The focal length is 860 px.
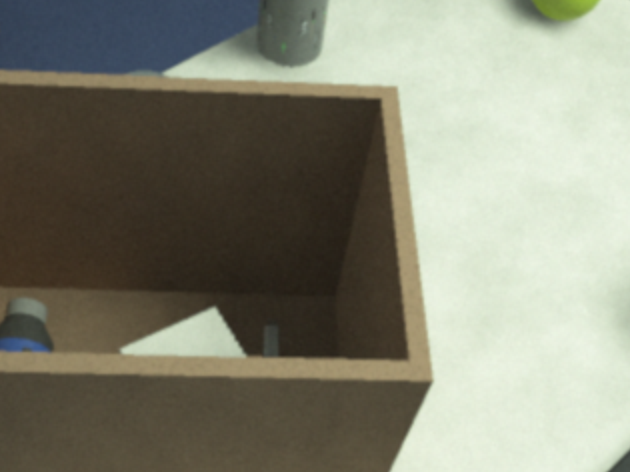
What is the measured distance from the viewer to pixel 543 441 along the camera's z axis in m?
0.643

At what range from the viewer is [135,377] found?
0.401m

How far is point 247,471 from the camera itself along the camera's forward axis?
499 mm

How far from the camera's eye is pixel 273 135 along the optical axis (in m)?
0.547

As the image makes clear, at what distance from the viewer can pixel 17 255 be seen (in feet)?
2.089

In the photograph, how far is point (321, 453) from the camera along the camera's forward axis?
48.0cm

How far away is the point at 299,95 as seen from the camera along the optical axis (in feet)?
1.711

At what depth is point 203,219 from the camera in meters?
0.612
